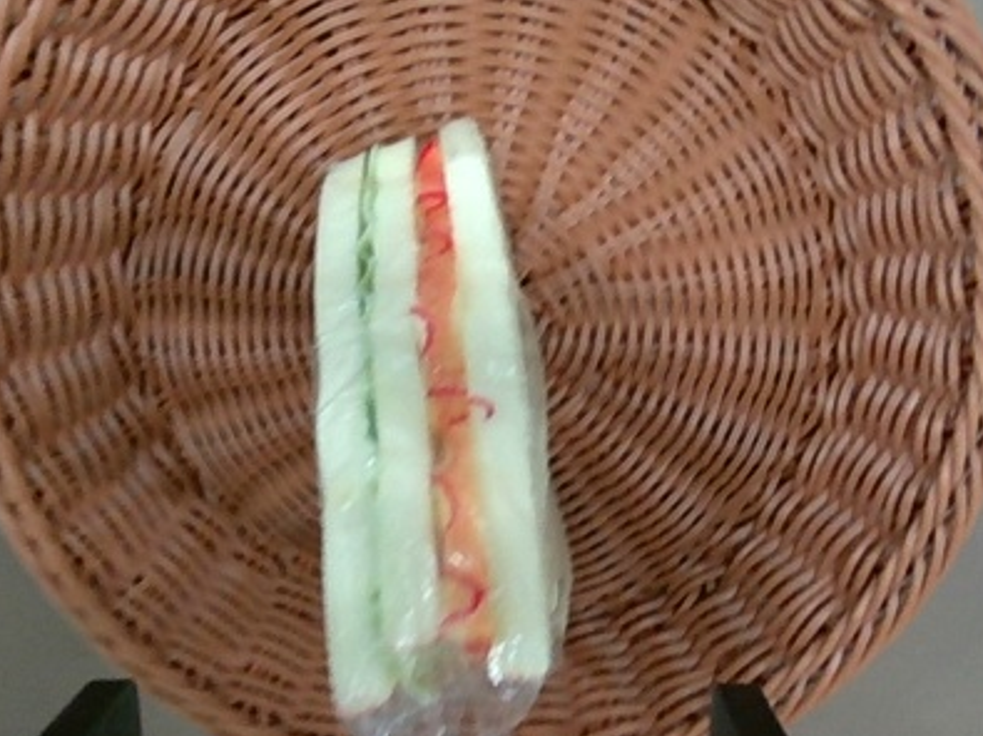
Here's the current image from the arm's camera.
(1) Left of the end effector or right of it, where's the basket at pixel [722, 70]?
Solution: right
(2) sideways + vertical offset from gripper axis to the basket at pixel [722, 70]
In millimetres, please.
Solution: right by 75 millimetres, up by 123 millimetres
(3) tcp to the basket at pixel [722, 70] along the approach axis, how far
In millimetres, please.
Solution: 134 millimetres
